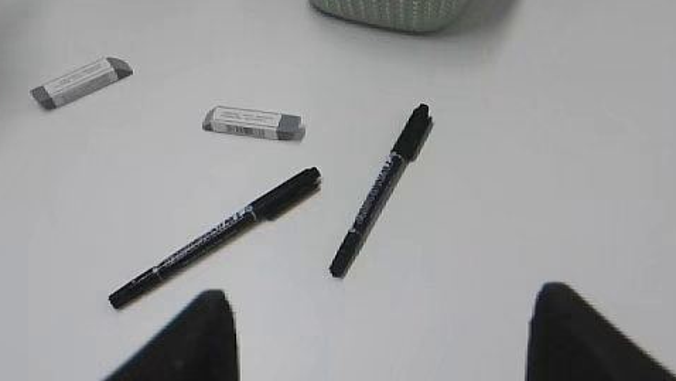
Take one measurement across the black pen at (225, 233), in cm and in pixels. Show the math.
True size ≈ 13.6 cm
Edges: (112, 305), (318, 176)
Size in pixels = sqrt((318 - 112)^2 + (305 - 176)^2) = 243 px
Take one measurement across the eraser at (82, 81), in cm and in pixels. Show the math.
True size ≈ 6.1 cm
Edges: (38, 102), (124, 62)
Size in pixels = sqrt((124 - 38)^2 + (102 - 62)^2) = 95 px
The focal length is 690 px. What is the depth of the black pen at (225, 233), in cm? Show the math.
Distance = focal length * true size / size in pixels = 690 * 13.6 / 243 = 38.6 cm
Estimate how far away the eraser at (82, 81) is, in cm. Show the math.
Distance = focal length * true size / size in pixels = 690 * 6.1 / 95 = 44.3 cm
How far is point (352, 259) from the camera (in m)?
0.40
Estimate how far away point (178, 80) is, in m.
0.49
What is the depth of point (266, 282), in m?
0.39
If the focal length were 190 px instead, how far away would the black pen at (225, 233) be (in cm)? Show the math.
Distance = focal length * true size / size in pixels = 190 * 13.6 / 243 = 10.6 cm
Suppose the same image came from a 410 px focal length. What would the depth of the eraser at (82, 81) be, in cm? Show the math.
Distance = focal length * true size / size in pixels = 410 * 6.1 / 95 = 26.3 cm
